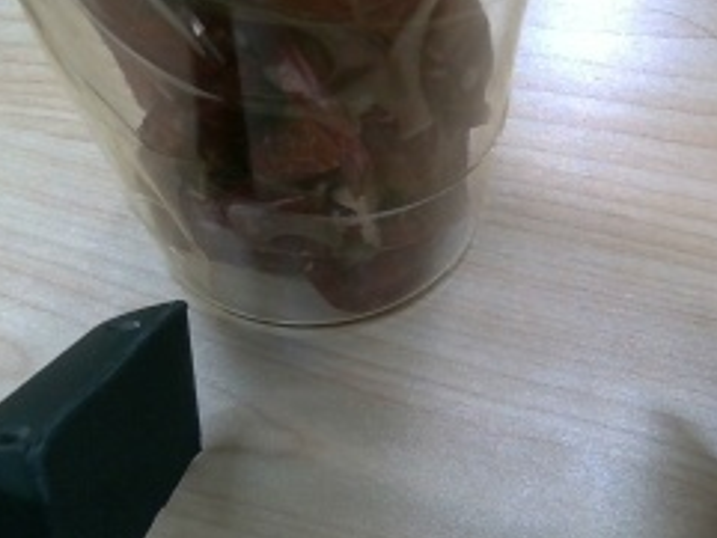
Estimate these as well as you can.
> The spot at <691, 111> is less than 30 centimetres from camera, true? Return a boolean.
true
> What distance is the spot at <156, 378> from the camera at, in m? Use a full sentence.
The estimated depth of the spot at <156, 378> from the camera is 0.078 metres.
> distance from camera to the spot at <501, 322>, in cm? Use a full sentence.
Relative to the camera, the spot at <501, 322> sits at a depth of 11.3 centimetres.
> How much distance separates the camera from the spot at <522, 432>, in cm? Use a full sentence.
The range from the camera to the spot at <522, 432> is 10.2 centimetres.
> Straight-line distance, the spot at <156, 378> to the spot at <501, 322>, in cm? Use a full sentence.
A string stretched from the spot at <156, 378> to the spot at <501, 322> would measure 6.0 centimetres.
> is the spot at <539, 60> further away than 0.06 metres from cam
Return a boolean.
true
